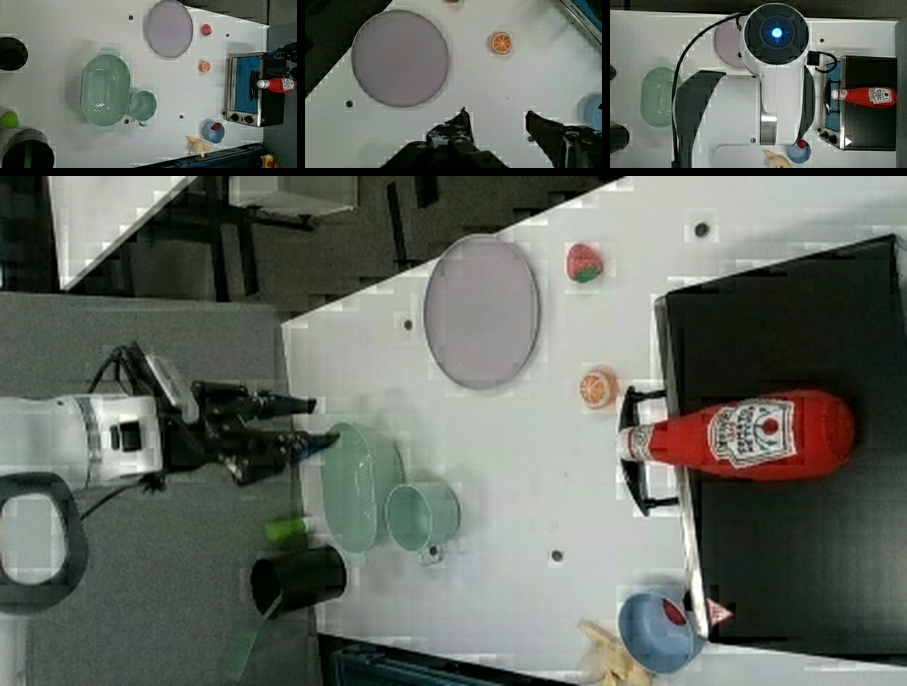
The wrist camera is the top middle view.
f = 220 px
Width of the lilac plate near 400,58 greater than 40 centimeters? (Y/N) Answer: N.
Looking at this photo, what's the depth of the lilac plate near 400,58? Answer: Approximately 491 millimeters.
